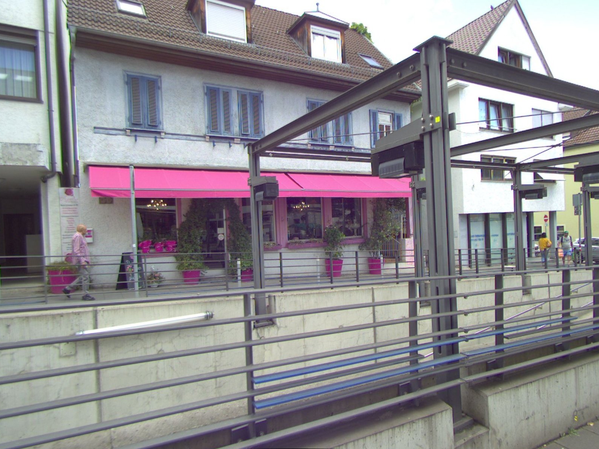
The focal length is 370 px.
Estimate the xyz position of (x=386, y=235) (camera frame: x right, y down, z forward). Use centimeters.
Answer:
(331, 41, 1412)

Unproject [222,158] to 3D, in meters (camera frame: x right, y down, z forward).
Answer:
(-2.51, -2.05, 11.93)

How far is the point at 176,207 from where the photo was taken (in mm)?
11252

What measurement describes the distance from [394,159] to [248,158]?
107 inches

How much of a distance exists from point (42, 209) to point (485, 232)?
18432mm

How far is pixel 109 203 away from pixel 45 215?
151 centimetres

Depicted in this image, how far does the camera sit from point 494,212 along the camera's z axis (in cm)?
1910

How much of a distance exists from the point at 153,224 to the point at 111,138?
7.31m

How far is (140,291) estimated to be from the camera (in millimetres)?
9387

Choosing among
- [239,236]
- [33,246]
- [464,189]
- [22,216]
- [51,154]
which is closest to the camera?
[51,154]

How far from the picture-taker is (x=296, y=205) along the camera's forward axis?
50.9ft

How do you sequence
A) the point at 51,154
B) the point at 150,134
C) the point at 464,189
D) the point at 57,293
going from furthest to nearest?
the point at 464,189, the point at 150,134, the point at 51,154, the point at 57,293

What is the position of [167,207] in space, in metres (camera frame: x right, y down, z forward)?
(-5.27, -0.66, 14.69)

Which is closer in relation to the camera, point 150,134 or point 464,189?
point 150,134

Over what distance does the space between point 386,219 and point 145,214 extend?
35.4 feet

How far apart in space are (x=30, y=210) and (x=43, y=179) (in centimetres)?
906

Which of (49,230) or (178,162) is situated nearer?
(49,230)

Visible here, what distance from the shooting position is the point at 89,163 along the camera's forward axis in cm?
992

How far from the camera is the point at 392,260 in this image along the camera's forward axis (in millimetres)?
6403

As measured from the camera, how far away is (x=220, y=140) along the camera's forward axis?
39.1 feet

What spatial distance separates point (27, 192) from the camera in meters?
15.0

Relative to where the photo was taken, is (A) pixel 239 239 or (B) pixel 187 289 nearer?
(B) pixel 187 289

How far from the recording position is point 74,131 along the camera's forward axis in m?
9.95
